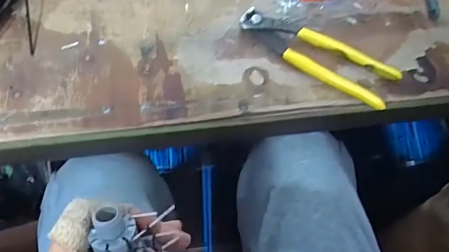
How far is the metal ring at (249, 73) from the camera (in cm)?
41.8
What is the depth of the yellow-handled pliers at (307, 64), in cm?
41.9
